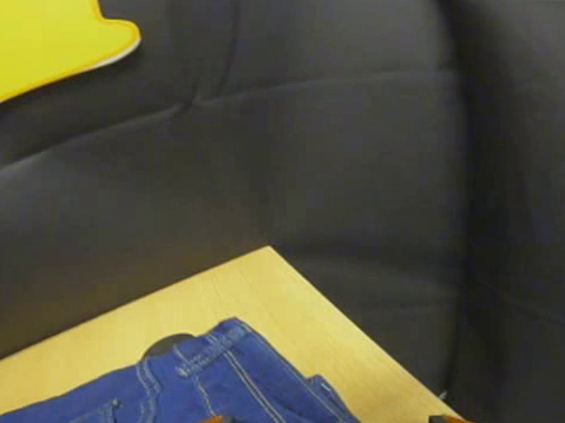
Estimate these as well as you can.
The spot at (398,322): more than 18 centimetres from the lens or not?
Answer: yes
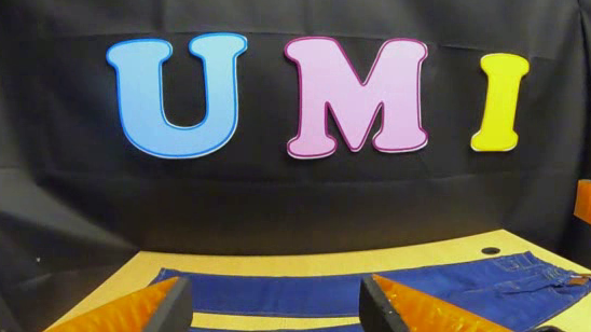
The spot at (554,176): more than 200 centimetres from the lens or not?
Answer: no
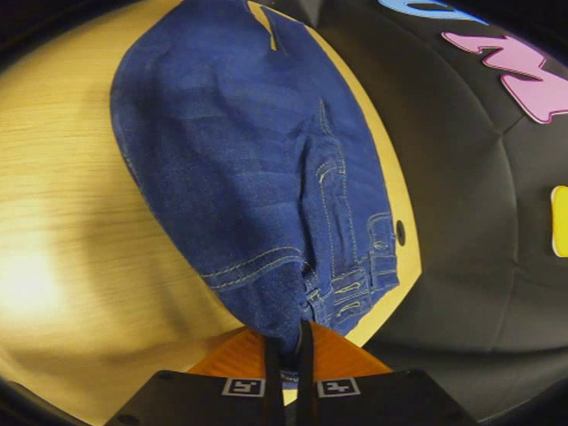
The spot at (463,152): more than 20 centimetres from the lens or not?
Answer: yes
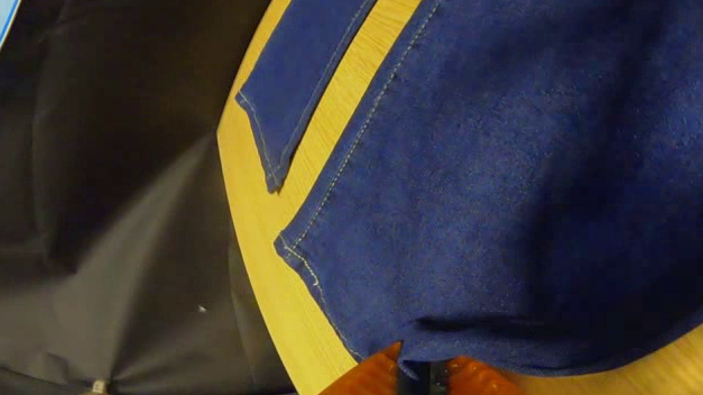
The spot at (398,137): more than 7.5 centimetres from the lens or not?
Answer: yes
